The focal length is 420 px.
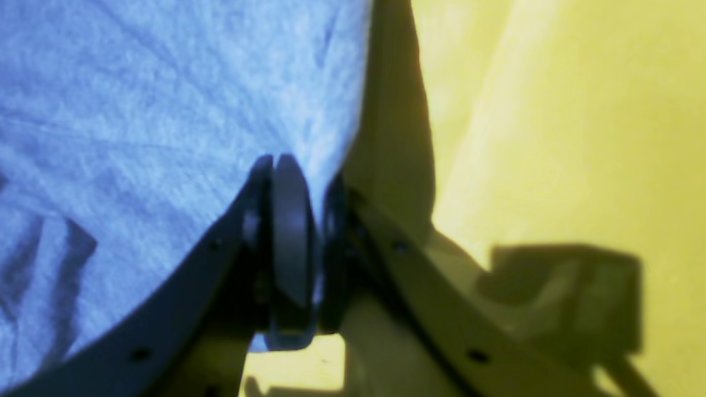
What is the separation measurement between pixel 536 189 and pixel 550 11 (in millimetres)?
61

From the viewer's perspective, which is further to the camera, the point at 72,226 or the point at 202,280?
the point at 72,226

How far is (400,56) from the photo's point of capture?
161 millimetres

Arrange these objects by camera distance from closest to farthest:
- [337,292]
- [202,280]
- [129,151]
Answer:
[202,280] → [337,292] → [129,151]

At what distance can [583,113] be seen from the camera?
0.155m

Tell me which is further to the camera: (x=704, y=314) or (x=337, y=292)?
(x=704, y=314)

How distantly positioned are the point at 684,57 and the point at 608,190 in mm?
49

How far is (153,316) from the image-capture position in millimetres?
61

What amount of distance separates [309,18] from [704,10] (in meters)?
0.129

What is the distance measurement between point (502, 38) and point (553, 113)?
32mm

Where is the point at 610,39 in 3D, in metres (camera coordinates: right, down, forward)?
(0.086, -0.054, 0.153)

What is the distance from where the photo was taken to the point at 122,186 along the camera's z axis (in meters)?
0.146

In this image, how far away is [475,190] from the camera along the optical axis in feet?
0.525

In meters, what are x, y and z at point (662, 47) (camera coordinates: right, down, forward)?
(0.101, -0.050, 0.152)

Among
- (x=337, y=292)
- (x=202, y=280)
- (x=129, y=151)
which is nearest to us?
(x=202, y=280)

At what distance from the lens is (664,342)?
15.6cm

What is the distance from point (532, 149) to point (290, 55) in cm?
9.1

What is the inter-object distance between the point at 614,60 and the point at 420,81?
0.064 metres

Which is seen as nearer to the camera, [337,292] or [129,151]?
[337,292]

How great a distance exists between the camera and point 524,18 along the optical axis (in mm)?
156

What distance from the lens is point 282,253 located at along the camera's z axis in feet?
0.297

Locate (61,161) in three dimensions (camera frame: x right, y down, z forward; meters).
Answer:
(-0.112, -0.014, 0.150)

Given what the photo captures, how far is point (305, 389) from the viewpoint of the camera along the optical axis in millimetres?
172
